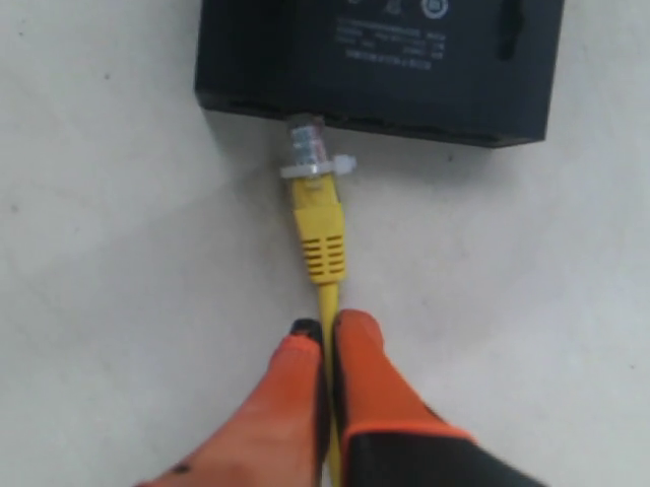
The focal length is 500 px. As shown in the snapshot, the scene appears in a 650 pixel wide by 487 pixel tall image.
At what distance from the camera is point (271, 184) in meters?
0.132

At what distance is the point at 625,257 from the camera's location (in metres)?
0.153

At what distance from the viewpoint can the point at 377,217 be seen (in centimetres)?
13.8

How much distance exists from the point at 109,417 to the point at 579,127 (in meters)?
0.151

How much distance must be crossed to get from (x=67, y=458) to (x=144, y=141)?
81mm

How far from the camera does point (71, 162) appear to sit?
0.122 m

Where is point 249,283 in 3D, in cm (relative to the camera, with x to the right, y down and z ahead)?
(-2.0, 1.6, 13.2)

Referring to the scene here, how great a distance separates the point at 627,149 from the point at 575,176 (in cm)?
1.9

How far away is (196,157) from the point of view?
0.128 m

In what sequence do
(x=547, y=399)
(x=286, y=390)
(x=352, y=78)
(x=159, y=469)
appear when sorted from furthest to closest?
(x=547, y=399), (x=159, y=469), (x=352, y=78), (x=286, y=390)

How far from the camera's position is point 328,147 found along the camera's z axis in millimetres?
134

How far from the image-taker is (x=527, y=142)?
125 mm

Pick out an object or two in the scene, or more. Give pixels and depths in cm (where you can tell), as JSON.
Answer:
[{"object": "yellow ethernet cable", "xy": [322, 245]}, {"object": "black network box", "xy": [265, 61], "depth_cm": 10.5}]

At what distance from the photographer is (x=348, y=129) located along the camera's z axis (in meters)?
0.132

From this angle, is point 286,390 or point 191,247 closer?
point 286,390

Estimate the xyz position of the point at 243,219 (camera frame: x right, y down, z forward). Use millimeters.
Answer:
(-21, -1, 131)

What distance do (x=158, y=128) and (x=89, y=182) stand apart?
21 mm

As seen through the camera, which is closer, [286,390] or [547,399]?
[286,390]
